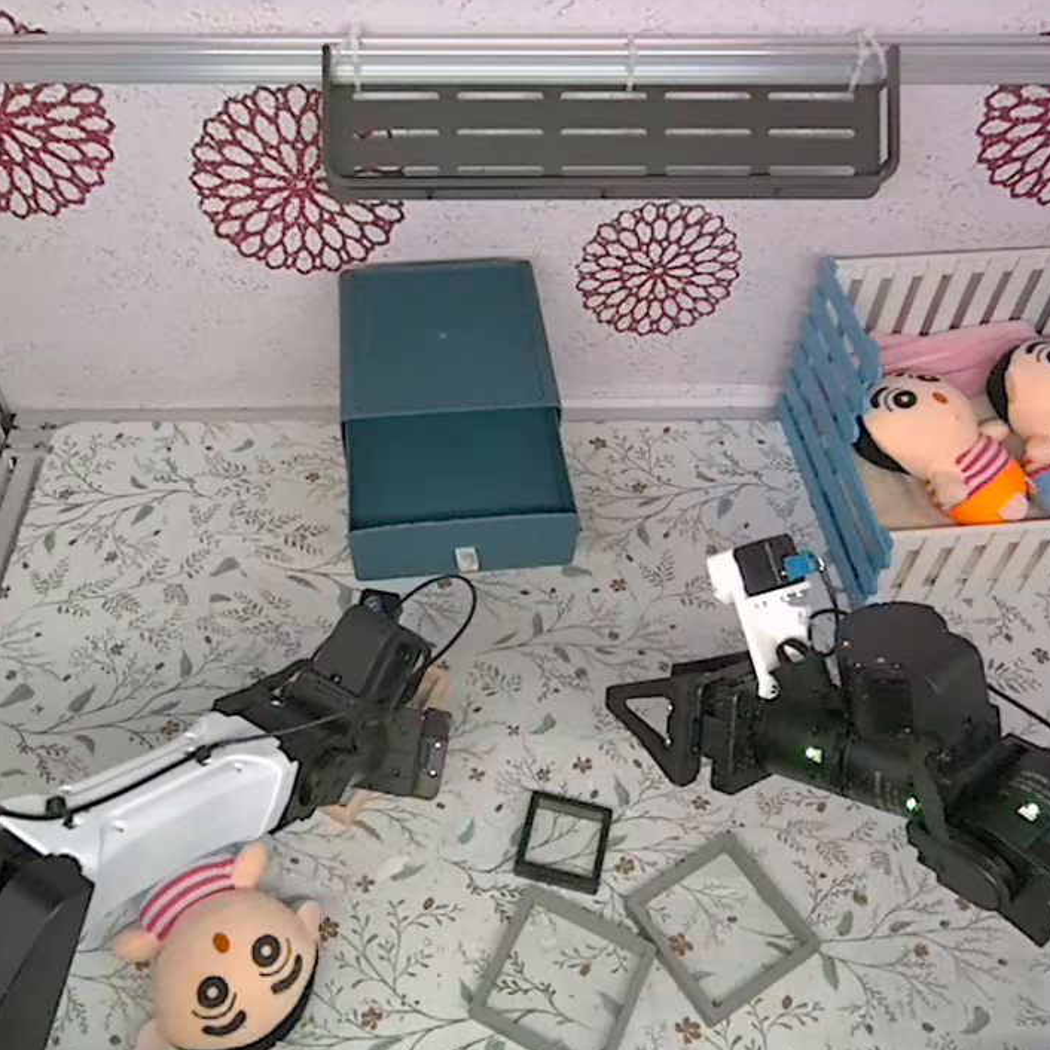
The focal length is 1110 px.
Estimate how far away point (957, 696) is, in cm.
54.7
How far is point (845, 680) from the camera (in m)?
0.582
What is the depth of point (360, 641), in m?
0.720
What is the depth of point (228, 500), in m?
1.170
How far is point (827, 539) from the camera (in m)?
1.125
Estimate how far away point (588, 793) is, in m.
0.954
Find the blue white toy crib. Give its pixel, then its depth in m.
(957, 420), 1.038 m
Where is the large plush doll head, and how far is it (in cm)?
(234, 977), 76.7 cm
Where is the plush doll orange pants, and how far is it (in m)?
(921, 427), 1.049 m
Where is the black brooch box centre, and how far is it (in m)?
(562, 841), 0.930 m
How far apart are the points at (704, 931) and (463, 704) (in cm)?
28.3
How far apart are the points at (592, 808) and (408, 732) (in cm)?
20.0
